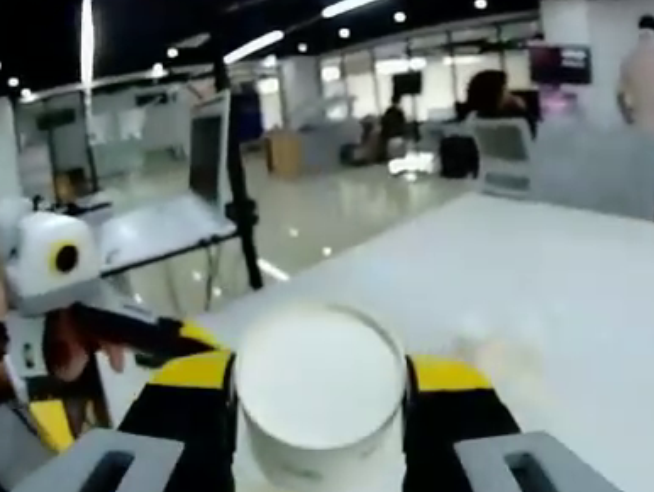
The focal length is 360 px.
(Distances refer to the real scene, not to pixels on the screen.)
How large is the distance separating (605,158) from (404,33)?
16.703 ft

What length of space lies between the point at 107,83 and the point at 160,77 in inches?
37.24

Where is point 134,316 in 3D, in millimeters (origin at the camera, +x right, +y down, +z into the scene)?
(-151, 60, 254)

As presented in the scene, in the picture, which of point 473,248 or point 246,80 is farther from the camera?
point 246,80

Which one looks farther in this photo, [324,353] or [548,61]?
[548,61]

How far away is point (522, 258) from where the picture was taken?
2.329 feet

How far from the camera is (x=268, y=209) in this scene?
13.825 ft

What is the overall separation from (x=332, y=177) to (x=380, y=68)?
193.6 cm

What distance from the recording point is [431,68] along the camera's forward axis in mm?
5036

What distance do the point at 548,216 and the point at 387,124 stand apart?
470.7 cm

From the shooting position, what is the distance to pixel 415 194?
410.8 cm

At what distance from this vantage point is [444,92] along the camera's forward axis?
5099 millimetres

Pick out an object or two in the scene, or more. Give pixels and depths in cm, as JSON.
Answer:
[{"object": "stand", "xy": [236, 167], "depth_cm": 76.9}]

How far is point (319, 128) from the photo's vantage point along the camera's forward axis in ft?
17.014

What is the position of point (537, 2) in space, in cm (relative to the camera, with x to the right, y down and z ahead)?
(305.0, -328.2, 356.0)

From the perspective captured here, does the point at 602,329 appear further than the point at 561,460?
Yes

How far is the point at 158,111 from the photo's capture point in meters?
5.392

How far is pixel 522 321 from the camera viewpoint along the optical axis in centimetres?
51.3
